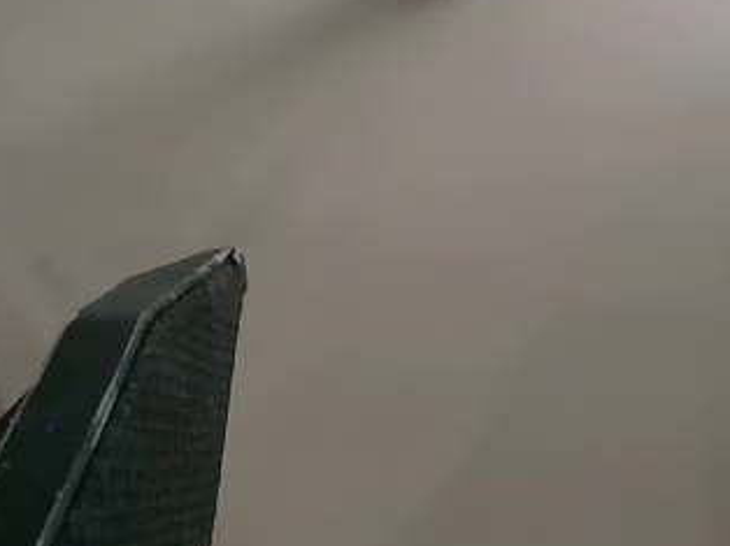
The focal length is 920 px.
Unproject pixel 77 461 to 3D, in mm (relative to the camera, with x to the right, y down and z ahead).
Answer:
(-19, 13, 64)

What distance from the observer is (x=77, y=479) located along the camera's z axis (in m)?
0.063

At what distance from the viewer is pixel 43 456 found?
0.214 ft

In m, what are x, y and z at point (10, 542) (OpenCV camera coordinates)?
(-0.022, 0.017, 0.060)

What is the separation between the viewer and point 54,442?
66 mm

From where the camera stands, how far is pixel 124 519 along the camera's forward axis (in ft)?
0.225

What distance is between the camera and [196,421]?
8.6cm

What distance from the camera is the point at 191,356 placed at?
8.6 centimetres

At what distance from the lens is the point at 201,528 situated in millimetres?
85

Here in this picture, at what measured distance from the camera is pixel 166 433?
3.03 inches

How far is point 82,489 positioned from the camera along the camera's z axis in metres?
0.063
